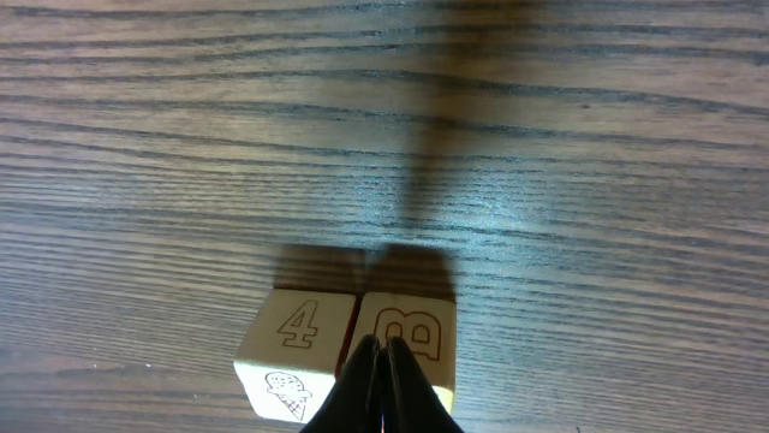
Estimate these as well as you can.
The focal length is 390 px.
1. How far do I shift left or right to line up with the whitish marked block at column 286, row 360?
Left 26 mm.
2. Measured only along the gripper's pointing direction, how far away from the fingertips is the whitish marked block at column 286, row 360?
About 9 mm.
